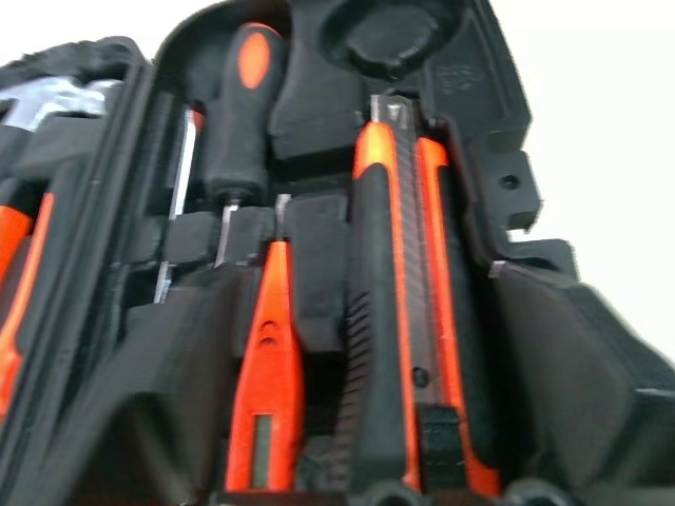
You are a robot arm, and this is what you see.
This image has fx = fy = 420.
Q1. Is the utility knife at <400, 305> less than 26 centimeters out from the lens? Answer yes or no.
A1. yes

